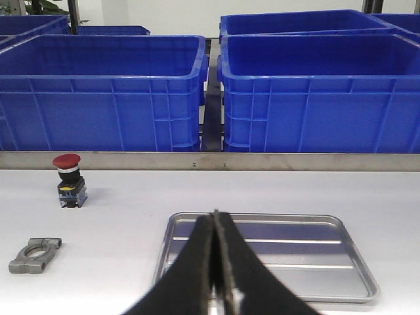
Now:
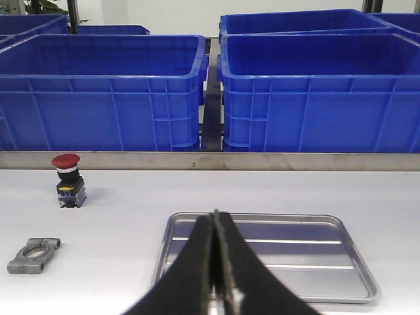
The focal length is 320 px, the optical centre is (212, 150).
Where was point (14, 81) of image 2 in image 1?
[15, 81]
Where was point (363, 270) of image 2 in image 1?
[363, 270]
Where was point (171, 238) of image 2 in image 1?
[172, 238]
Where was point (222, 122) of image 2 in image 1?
[222, 122]
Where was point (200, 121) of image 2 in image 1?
[200, 122]
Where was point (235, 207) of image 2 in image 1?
[235, 207]
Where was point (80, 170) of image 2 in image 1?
[81, 170]
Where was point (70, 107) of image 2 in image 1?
[71, 108]
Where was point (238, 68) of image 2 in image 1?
[238, 69]
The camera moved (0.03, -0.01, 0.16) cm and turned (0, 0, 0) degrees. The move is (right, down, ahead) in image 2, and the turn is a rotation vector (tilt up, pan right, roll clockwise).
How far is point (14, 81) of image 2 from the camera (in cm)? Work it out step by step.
Match in image 1: (15, 81)
Lens distortion: small
Without the rotation = (15, 81) rotated by (0, 0, 0) degrees = (15, 81)
Parallax in x = 15 - 14 = 1 px, too small to triangulate
Depth ~ 52.0 cm
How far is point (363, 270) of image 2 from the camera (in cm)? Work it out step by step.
Match in image 1: (363, 270)
Lens distortion: small
Without the rotation = (363, 270) rotated by (0, 0, 0) degrees = (363, 270)
Parallax in x = 363 - 363 = 0 px, too small to triangulate
Depth ~ 35.0 cm
